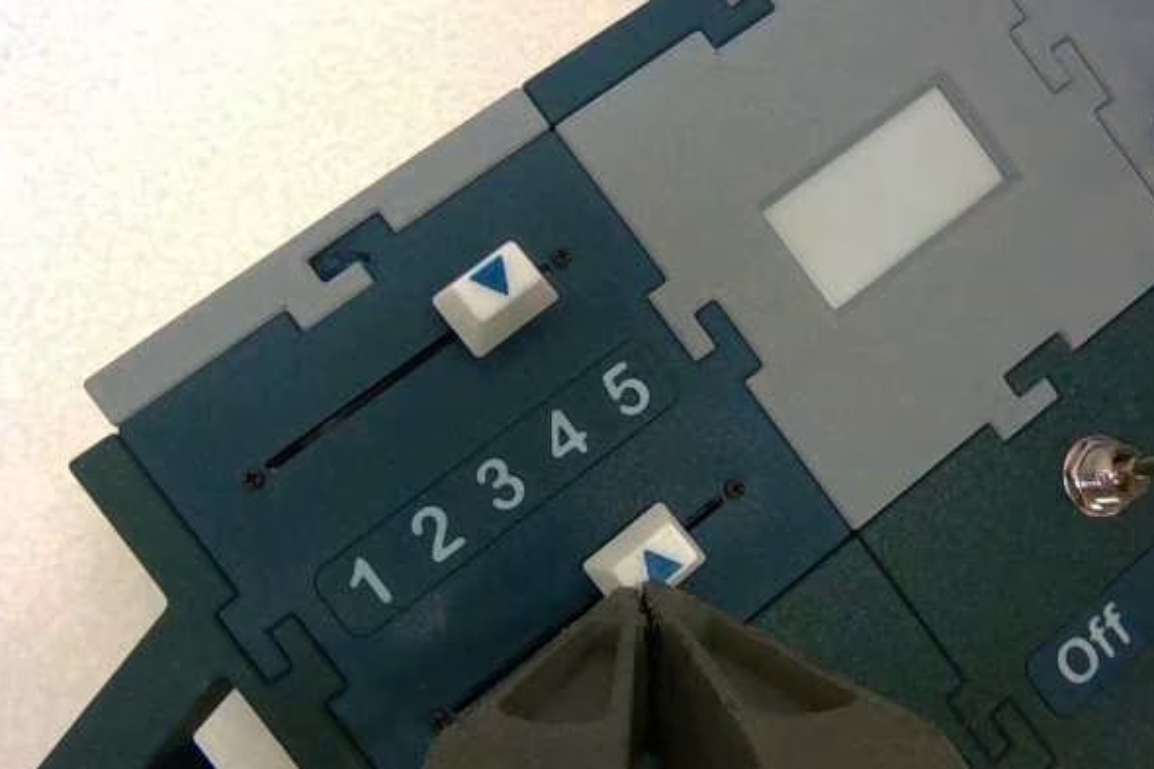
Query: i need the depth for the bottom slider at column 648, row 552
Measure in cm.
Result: Roughly 15.6cm from the viewpoint.
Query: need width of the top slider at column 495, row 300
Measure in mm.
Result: That'd be about 19mm.
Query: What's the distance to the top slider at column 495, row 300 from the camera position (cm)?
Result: I'd say 14.6cm.
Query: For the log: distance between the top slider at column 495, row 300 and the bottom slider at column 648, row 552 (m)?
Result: Looks like 0.053m.
